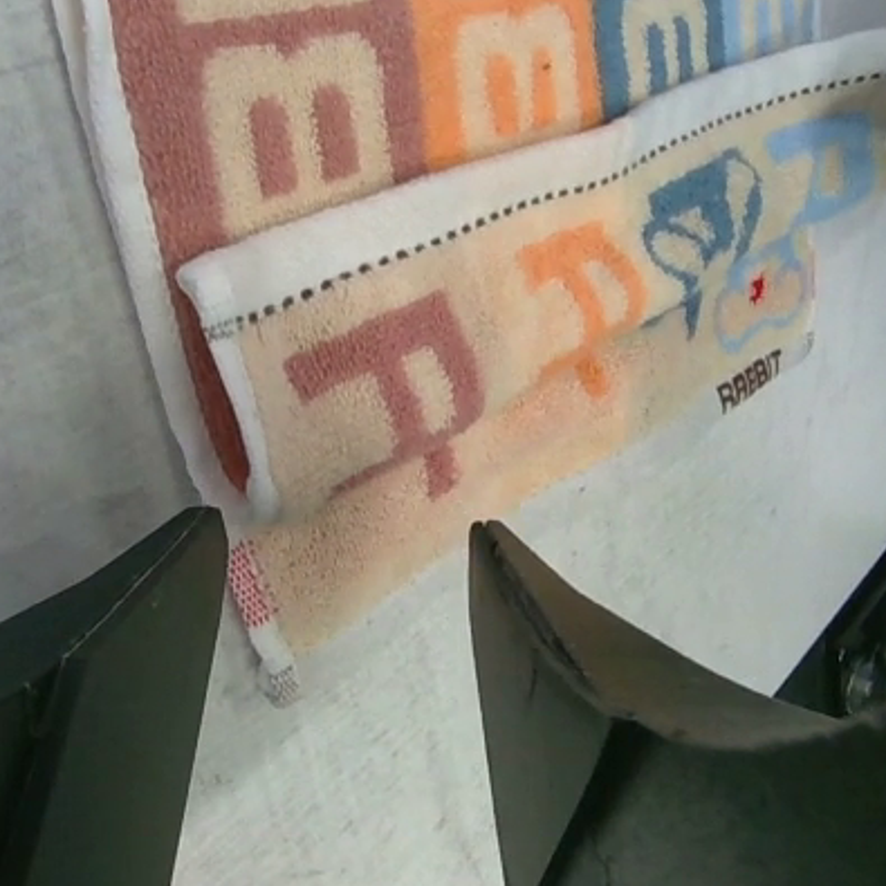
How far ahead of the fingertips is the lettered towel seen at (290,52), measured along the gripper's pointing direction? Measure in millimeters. Around 74 mm to go.
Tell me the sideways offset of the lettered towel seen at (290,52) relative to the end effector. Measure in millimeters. Maybe 11 mm left.
